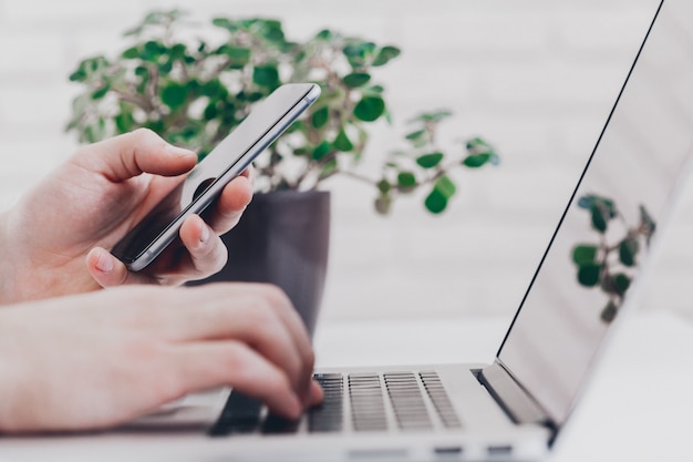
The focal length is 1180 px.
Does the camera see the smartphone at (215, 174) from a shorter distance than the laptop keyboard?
no
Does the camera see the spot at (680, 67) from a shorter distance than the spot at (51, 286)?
yes
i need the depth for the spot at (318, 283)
The distance from the camera to the spot at (318, 283) is 75.7 cm.
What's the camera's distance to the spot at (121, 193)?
The spot at (121, 193) appears at a camera distance of 79.2 cm.
